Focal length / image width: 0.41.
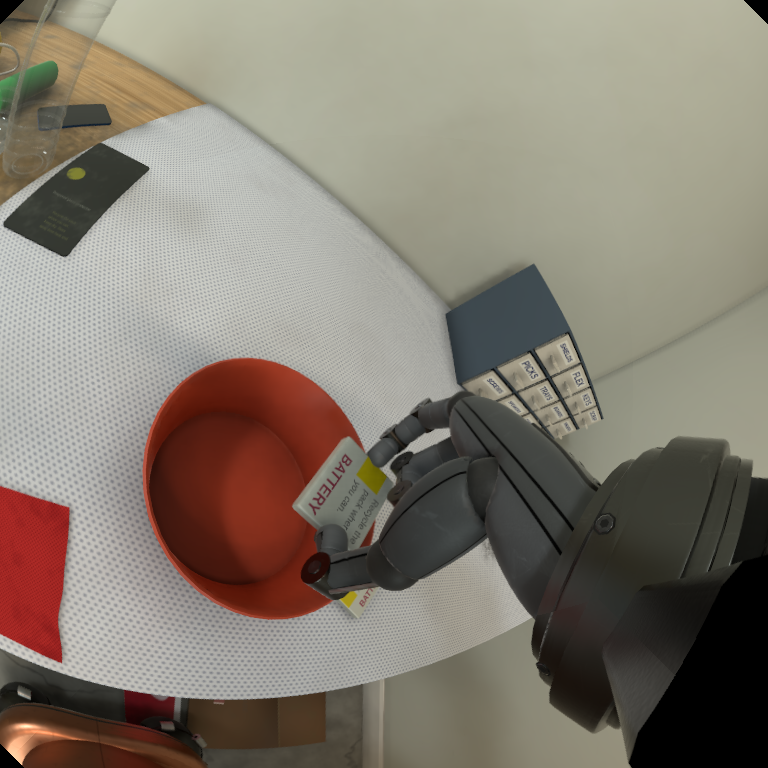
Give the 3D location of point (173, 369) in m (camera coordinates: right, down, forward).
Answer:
(-0.136, -0.009, 0.174)

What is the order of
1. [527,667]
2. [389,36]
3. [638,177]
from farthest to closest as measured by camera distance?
[527,667] > [638,177] > [389,36]

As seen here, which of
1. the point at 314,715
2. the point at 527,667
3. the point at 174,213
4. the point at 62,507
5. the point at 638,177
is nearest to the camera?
the point at 62,507

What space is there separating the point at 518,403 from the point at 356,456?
488 millimetres

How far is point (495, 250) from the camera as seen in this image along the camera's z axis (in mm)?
541

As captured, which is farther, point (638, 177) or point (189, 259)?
point (638, 177)

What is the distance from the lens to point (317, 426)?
0.202 metres

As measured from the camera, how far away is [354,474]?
5.68 inches

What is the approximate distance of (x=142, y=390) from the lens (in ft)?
0.499

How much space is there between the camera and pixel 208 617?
0.124m

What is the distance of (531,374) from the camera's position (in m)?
0.487

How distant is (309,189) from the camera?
1.343ft

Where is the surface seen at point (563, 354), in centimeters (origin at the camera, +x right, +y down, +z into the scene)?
(28.3, -4.7, 44.5)

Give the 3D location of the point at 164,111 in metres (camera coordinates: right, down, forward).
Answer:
(-0.282, -0.350, 0.227)

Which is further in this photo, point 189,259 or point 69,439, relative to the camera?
point 189,259

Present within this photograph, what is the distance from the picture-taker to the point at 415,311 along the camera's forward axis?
1.659ft

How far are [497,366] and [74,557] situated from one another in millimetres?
528

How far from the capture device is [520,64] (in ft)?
0.846

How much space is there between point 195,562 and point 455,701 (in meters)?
1.068

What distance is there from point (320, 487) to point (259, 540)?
0.278 feet

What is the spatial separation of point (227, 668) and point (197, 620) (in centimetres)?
3.6

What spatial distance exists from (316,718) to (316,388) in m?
1.212

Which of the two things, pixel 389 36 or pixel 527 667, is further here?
pixel 527 667
